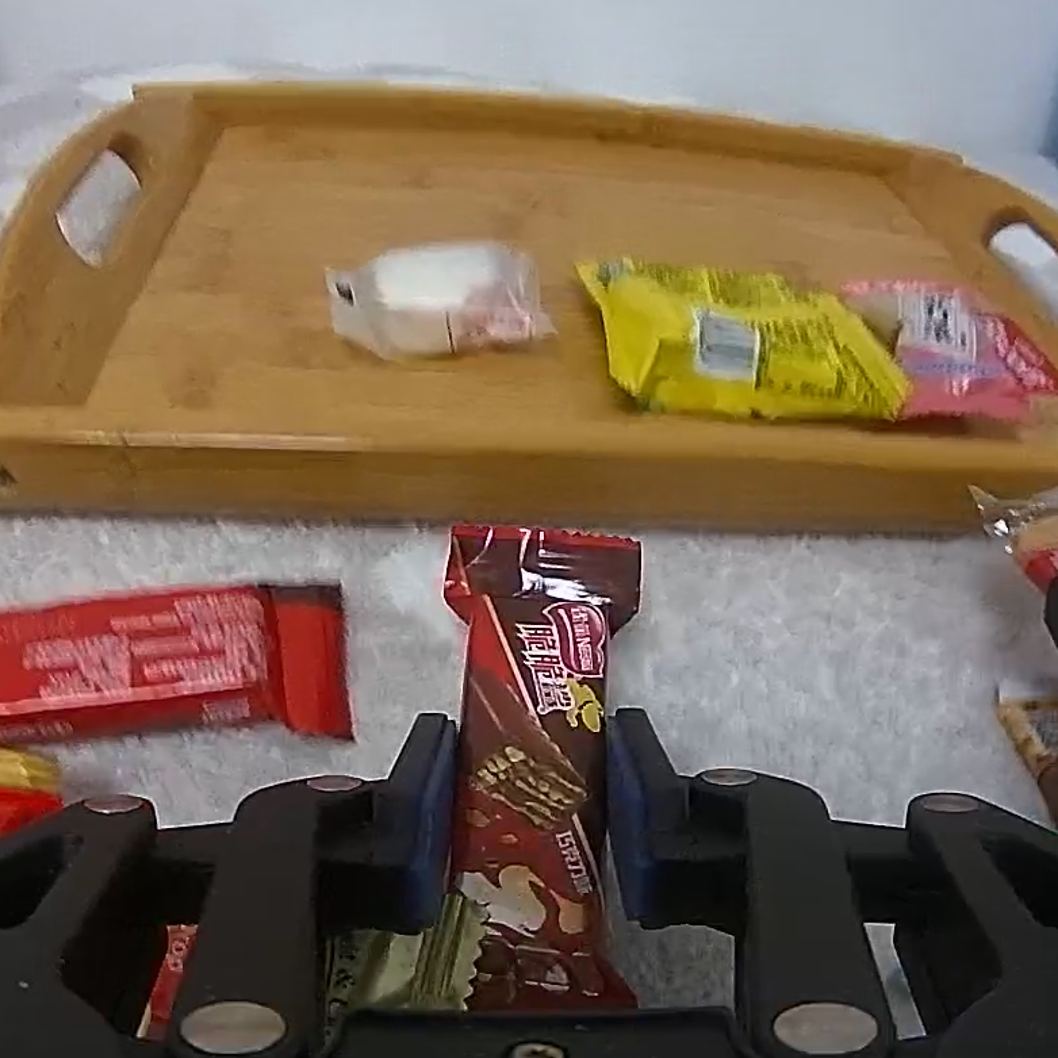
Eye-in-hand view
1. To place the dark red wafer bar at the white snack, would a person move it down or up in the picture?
Up
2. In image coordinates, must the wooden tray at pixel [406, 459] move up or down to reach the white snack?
Up
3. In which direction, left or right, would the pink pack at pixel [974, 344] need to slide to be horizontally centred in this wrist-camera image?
Left
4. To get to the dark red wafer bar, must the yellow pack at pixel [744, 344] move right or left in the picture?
Left
